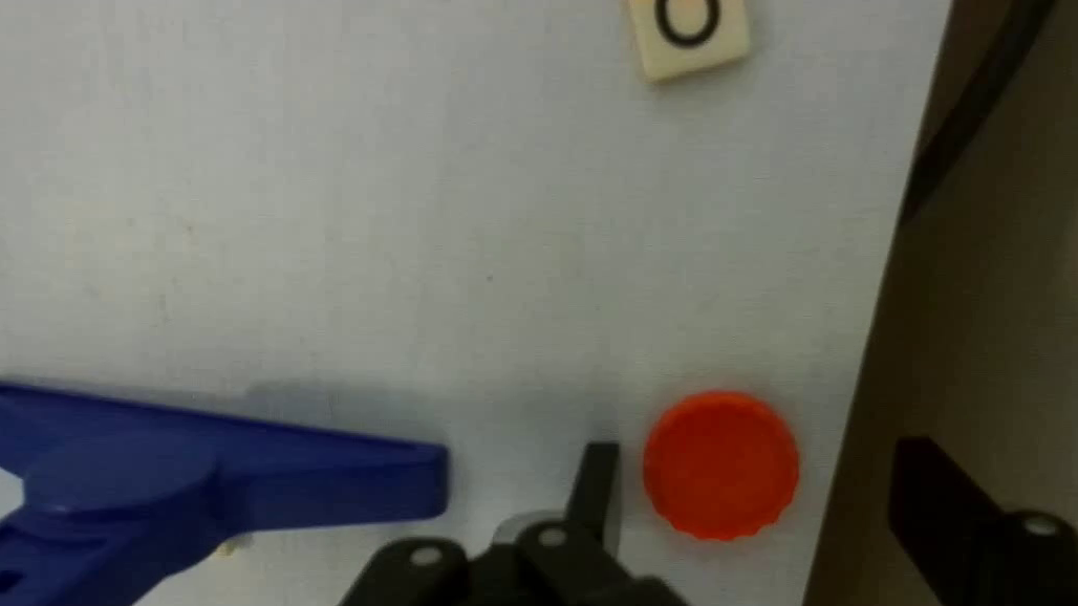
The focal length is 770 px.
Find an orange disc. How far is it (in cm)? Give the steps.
Pixel: (718, 459)
Opposite edges: (644, 465), (798, 465)
Apparent span = 798 − 644 = 154 px
Real span ≈ 3.1 cm
Distance = focal length × real span / apparent span = 770 × 3.1 / 154 = 15.5 cm
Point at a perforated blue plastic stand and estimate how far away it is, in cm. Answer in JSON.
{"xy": [154, 480], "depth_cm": 13.4}
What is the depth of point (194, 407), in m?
0.163
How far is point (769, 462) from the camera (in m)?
0.154
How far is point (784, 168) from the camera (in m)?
0.141
